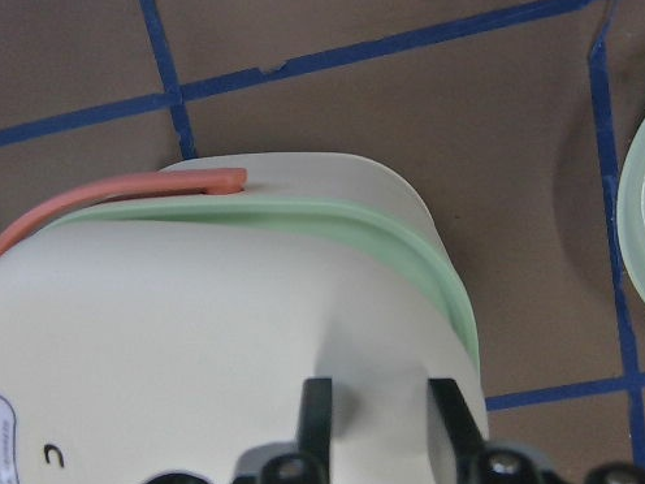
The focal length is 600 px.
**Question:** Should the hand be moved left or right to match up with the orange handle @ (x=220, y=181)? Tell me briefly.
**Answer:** The orange handle @ (x=220, y=181) lies to the gripper's left.

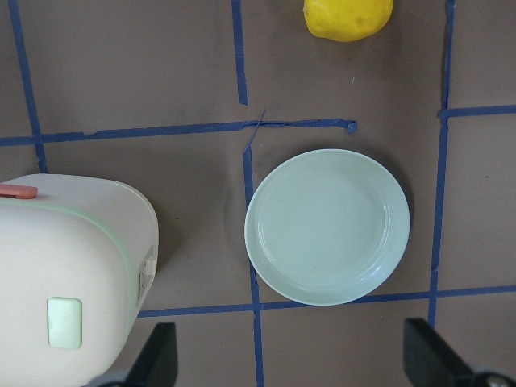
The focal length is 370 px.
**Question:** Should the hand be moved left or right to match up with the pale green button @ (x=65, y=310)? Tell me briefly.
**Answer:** The pale green button @ (x=65, y=310) lies to the gripper's left.

